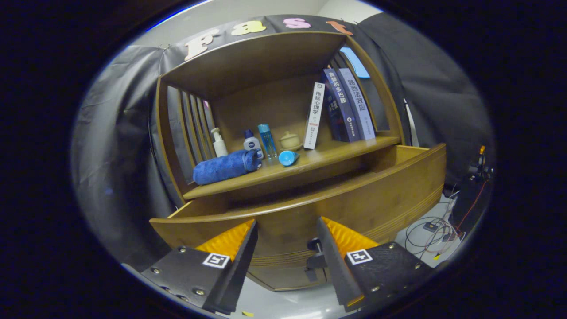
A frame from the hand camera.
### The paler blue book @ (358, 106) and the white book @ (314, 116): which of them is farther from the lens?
white book

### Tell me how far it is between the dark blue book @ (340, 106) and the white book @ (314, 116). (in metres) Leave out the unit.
0.089

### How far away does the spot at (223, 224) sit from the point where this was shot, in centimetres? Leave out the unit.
14.9

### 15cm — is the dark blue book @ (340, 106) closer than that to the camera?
nope

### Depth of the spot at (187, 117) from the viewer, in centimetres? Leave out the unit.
37.9

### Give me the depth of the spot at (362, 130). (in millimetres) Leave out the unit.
343

